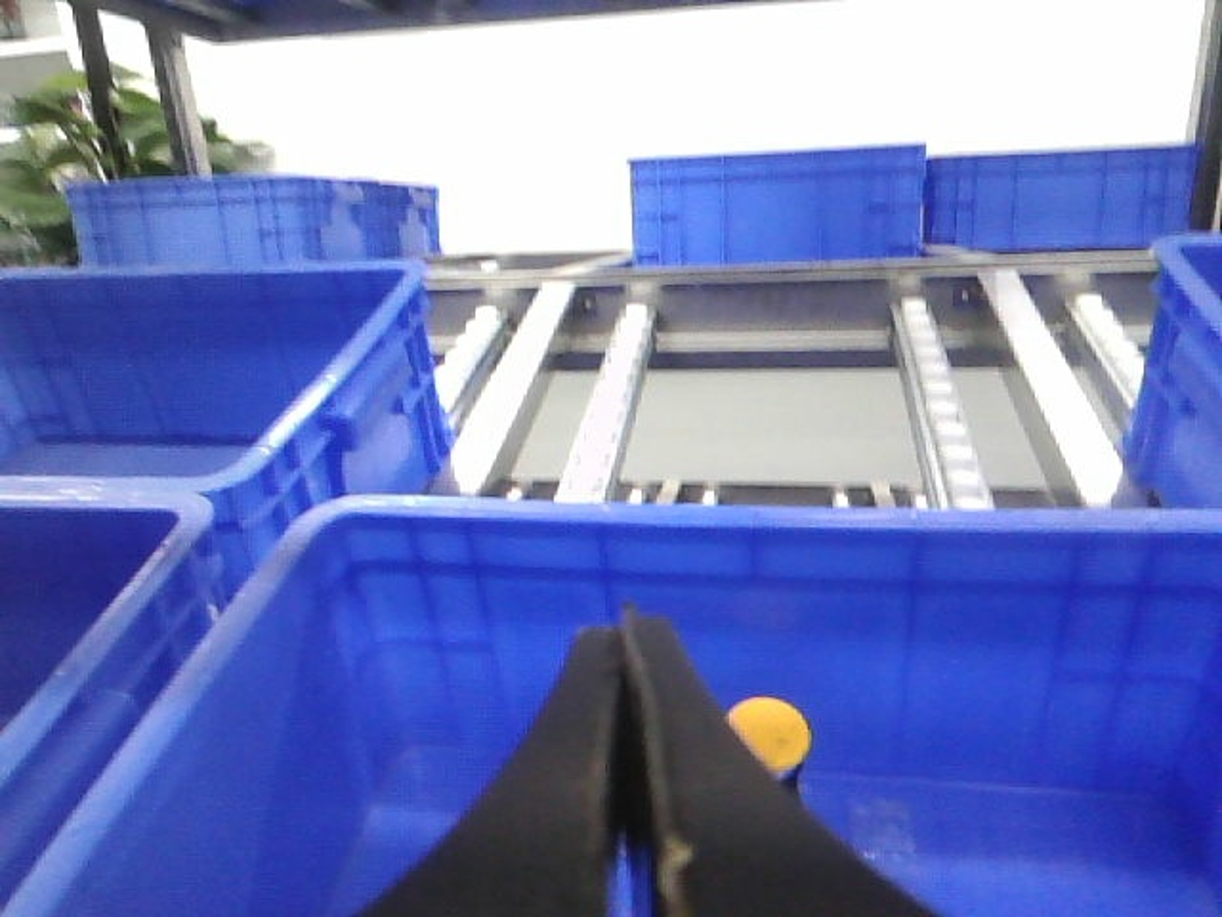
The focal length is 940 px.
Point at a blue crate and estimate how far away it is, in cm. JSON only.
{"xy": [821, 205], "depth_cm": 136.9}
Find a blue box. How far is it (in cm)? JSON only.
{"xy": [235, 220], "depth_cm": 149.2}
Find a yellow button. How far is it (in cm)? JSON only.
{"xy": [770, 725], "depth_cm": 42.4}
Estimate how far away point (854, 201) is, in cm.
135.9
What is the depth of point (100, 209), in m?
1.517
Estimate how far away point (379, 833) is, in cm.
48.5
